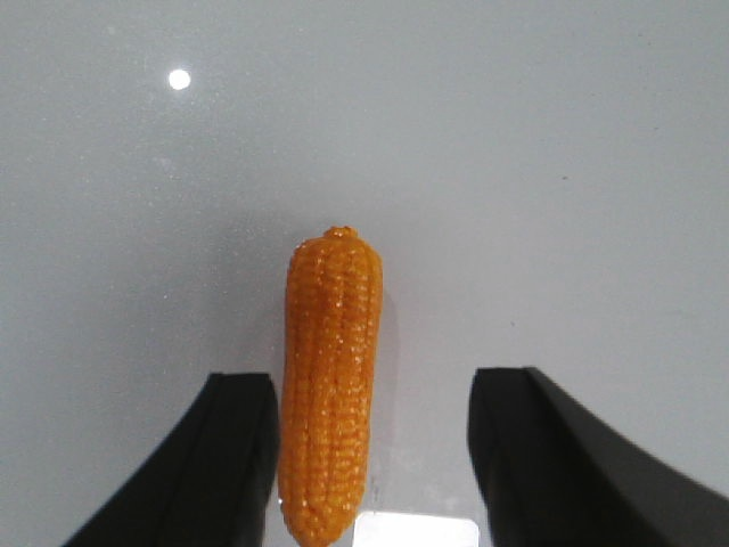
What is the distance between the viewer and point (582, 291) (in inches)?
11.70

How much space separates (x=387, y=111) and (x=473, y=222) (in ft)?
0.252

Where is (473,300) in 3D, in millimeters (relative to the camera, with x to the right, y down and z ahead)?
(58, 21, 291)

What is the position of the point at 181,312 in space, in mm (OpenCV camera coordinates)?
(-88, 26, 277)

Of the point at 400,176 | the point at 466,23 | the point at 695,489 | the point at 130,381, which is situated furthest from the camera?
the point at 466,23

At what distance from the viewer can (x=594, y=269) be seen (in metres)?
0.300

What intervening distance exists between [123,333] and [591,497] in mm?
243

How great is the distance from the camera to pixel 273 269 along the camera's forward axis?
285mm

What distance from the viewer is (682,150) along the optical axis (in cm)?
31.8

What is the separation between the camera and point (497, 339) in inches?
11.34

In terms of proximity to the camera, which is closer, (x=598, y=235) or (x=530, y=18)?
(x=598, y=235)

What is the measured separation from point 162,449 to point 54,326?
216 millimetres

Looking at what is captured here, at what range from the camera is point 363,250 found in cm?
24.9

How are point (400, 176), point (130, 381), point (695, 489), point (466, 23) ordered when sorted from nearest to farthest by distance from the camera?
point (695, 489) < point (130, 381) < point (400, 176) < point (466, 23)

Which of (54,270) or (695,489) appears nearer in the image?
(695,489)

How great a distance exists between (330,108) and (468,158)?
80 millimetres

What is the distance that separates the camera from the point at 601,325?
0.966 feet

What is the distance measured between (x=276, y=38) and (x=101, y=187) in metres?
0.122

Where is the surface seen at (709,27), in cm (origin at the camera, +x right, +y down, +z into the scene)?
(20.7, -13.8, 33.6)

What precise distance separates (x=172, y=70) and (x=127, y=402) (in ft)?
0.564

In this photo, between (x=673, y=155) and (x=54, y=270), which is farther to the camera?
(x=673, y=155)

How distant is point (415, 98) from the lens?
310 millimetres

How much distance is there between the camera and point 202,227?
0.937 feet
